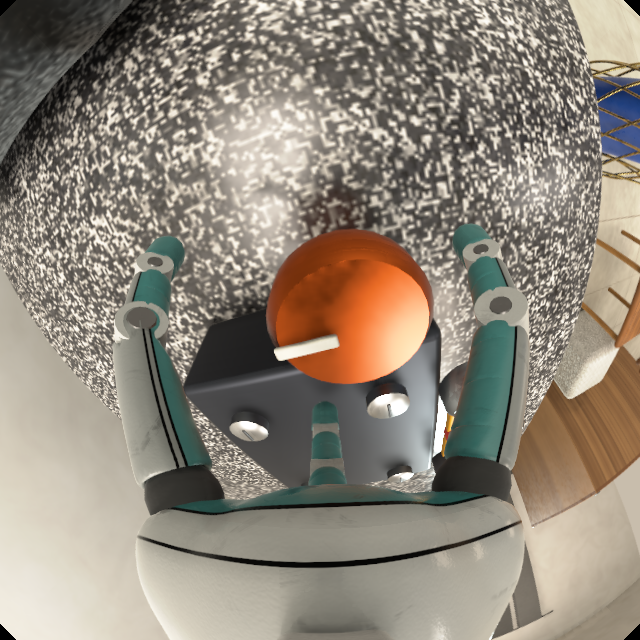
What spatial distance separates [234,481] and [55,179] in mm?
721

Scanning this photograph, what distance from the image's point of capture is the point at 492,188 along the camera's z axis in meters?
0.198

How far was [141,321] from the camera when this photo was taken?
0.213 feet

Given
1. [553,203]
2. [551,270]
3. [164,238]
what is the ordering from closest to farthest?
[164,238] → [553,203] → [551,270]

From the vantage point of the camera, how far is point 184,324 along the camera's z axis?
283 mm

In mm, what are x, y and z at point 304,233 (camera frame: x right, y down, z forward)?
(-14, -77, 229)

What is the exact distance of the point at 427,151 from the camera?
0.602 feet

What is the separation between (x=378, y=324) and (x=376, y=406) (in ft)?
0.276

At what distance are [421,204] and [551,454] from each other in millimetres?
2553

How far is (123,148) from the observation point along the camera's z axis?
16.3 centimetres

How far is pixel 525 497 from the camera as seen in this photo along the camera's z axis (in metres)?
1.797

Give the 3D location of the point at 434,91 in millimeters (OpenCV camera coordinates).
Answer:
(96, -191, 150)

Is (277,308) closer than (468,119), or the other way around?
(277,308)

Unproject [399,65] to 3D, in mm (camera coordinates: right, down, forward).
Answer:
(64, -206, 138)

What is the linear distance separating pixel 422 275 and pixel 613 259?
7.978 feet

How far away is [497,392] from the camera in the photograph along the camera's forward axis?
1.97 inches

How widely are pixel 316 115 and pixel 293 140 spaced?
0.093 feet

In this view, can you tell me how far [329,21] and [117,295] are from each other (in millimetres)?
355

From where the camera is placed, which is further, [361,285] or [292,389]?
[292,389]

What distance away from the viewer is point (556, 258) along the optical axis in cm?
23.8

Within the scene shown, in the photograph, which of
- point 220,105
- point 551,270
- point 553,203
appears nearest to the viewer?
point 220,105

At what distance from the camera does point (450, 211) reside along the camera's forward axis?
0.706 ft
